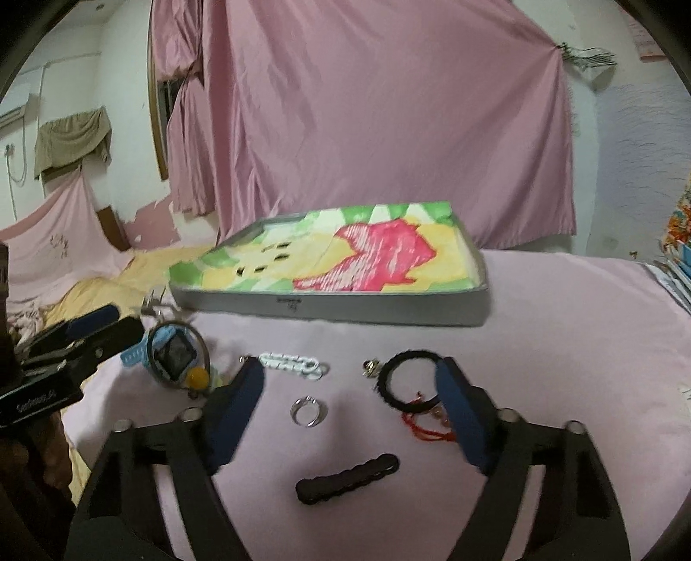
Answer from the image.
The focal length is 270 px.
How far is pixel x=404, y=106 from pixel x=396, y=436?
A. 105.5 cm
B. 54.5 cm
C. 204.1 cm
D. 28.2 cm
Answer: A.
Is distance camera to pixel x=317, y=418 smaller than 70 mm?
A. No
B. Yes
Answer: A.
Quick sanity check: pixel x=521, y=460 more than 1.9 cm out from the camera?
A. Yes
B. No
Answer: A.
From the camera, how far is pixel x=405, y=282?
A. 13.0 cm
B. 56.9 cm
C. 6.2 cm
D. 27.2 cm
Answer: D.
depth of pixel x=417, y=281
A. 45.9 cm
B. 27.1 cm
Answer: B.
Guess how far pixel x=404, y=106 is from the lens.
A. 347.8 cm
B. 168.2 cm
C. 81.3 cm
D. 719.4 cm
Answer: C.
